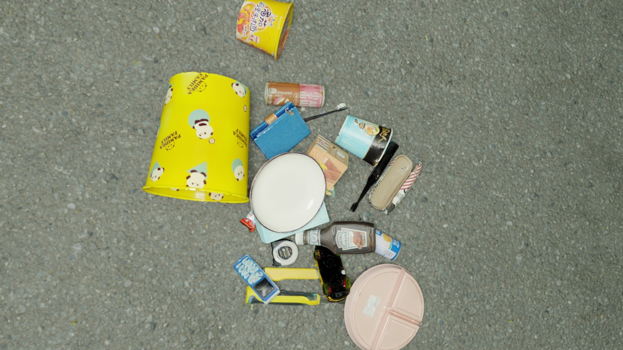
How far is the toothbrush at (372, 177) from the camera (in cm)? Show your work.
Opposite edges: (395, 143), (352, 211)
True size across the line of sight ≈ 21.1 cm
Apparent size = √((395 - 352)² + (211 - 143)²) = 80 px
Focal length ≈ 450 px
Depth = focal length × true size / apparent size = 450 × 21.1 / 80 = 118.7 cm
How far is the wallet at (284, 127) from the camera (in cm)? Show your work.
Opposite edges: (259, 148), (301, 116)
True size across the line of sight ≈ 13.2 cm
Apparent size = √((301 - 259)² + (148 - 116)²) = 53 px
Depth = focal length × true size / apparent size = 450 × 13.2 / 53 = 112.1 cm
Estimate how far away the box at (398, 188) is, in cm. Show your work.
Opposite edges: (410, 159), (375, 208)
True size across the line of sight ≈ 15.8 cm
Apparent size = √((410 - 375)² + (208 - 159)²) = 60 px
Depth = focal length × true size / apparent size = 450 × 15.8 / 60 = 118.5 cm
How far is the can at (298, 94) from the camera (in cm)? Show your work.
Opposite edges: (264, 93), (324, 96)
True size across the line of sight ≈ 15.1 cm
Apparent size = √((324 - 264)² + (96 - 93)²) = 60 px
Depth = focal length × true size / apparent size = 450 × 15.1 / 60 = 113.2 cm
